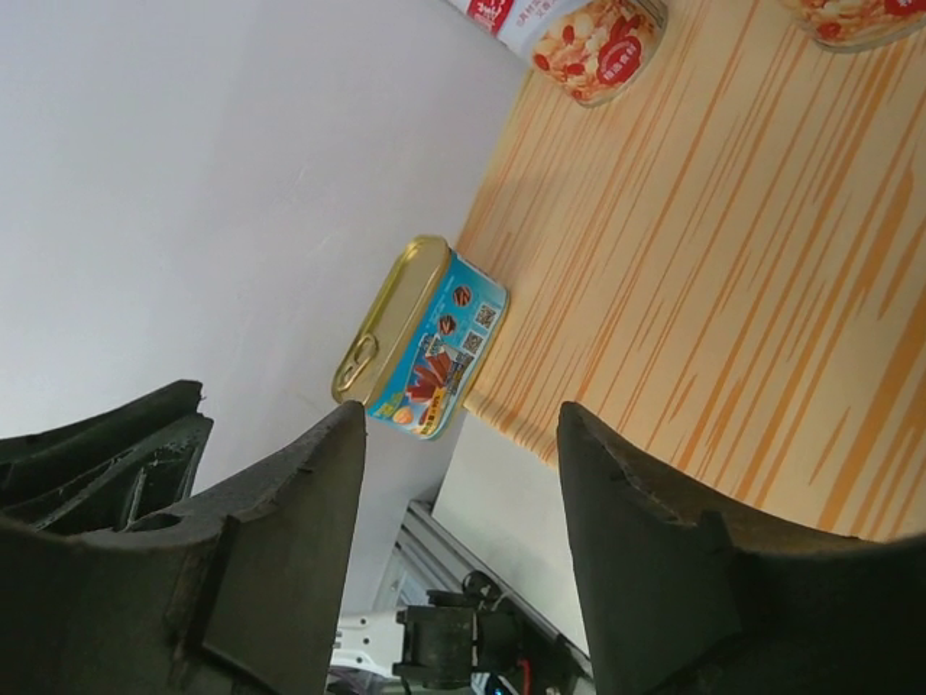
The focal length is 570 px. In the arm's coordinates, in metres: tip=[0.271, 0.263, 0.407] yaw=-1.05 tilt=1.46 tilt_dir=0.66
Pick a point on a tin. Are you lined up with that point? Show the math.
Tin: at (410, 365)
Where the gripper would land if lowered straight down: (656, 465)
Gap right in the picture ≈ -0.103 m
Gap up in the picture ≈ 0.070 m
Picture right, in the arm's axes = (cos(yaw), sin(yaw)) = (cos(-1.05), sin(-1.05)) = (0.498, -0.867)
Picture up, in the arm's axes = (-sin(yaw), cos(yaw)) = (0.867, 0.498)
Move = gap right × picture right + gap up × picture up = -0.103 × (0.498, -0.867) + 0.070 × (0.867, 0.498) = (0.009, 0.124) m
Goal = tip + move = (0.271, 0.263) + (0.009, 0.124) = (0.280, 0.387) m
Length of the move = √(0.009² + 0.124²) = 0.124 m
Lined up (within 0.02 m)? 0.124 ≥ 0.02, so no
